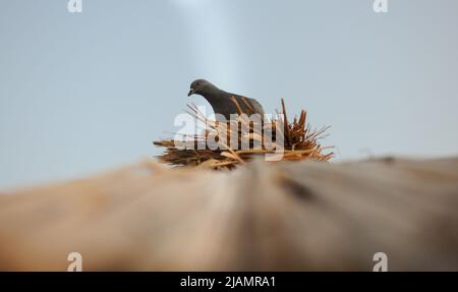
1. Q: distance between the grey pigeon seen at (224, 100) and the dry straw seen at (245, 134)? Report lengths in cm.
roughly 35.1 centimeters
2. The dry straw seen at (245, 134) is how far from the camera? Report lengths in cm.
roughly 101.2 centimeters
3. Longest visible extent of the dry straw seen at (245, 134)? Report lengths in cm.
roughly 40.3 centimeters
